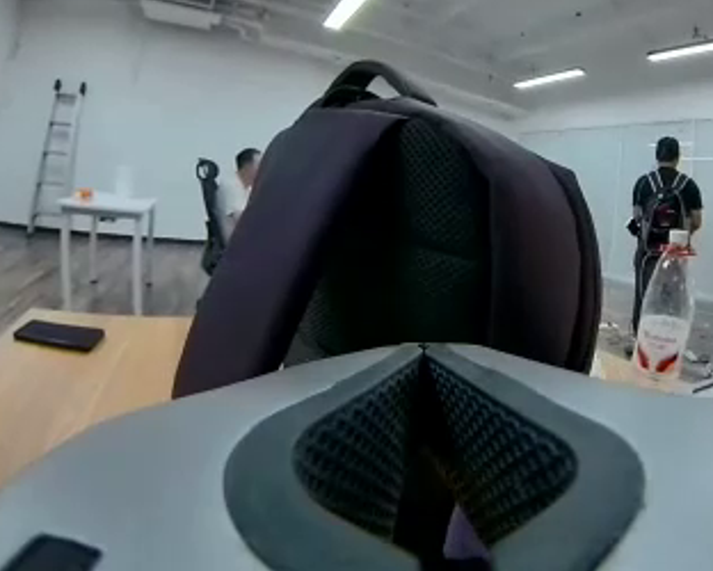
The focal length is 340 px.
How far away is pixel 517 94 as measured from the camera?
5039mm

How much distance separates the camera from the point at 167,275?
3.323m

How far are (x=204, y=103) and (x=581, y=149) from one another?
18.314 feet

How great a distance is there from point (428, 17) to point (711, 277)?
5411mm

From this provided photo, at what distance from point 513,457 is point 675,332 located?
620 mm

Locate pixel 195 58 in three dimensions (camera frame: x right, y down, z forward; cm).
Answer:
(-220.4, -272.6, 368.4)

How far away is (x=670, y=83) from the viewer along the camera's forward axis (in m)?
2.980

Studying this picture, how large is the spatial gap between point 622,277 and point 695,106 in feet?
8.706

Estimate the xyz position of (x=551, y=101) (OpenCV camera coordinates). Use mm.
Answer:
(3342, -3031, 4718)

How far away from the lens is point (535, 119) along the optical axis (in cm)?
507.1

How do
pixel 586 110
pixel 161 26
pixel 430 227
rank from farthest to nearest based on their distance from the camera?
pixel 586 110 → pixel 161 26 → pixel 430 227

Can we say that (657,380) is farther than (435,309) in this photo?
Yes

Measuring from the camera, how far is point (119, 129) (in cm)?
368.4

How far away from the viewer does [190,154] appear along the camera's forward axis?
4.060 metres

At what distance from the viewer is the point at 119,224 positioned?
413.0 centimetres

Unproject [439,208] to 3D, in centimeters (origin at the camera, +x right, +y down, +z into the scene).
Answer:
(3.6, -3.3, 14.6)

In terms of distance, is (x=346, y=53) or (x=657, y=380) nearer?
(x=657, y=380)

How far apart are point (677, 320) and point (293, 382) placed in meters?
0.660

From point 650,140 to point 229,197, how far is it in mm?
5246

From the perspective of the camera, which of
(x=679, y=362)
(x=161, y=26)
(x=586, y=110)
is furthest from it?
(x=586, y=110)

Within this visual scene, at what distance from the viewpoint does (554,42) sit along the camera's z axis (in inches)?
142.85

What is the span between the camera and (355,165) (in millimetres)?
151

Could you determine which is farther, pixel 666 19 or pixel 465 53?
pixel 465 53
